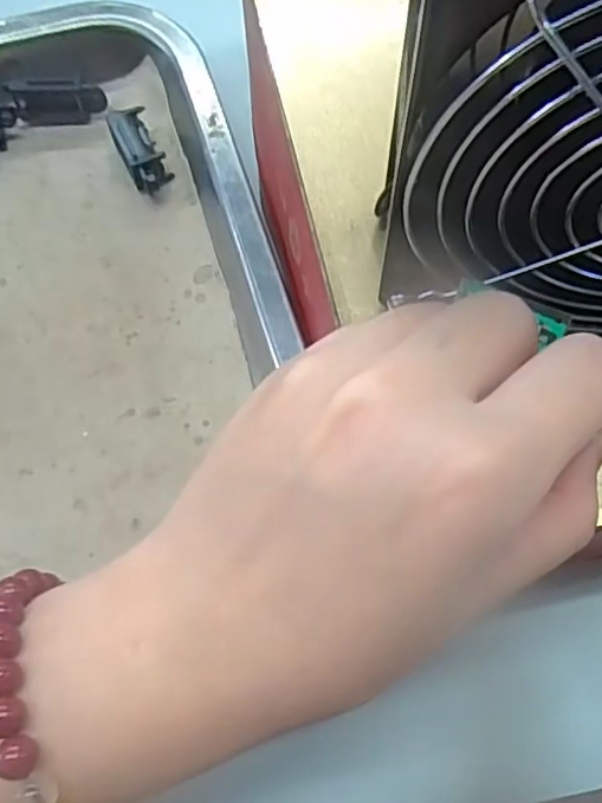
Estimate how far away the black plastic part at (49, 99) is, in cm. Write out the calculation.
Opposite edges: (13, 104), (107, 101)
True size ≈ 3.8 cm
Size in pixels = √((107 - 13)² + (104 - 101)²) = 94 px
Focal length ≈ 700 px
Distance from the camera = focal length × true size / size in pixels = 700 × 3.8 / 94 = 28.3 cm
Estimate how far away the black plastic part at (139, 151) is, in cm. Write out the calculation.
Opposite edges: (113, 109), (153, 196)
True size ≈ 3.7 cm
Size in pixels = √((153 - 113)² + (196 - 109)²) = 96 px
Distance from the camera = focal length × true size / size in pixels = 700 × 3.7 / 96 = 27.0 cm
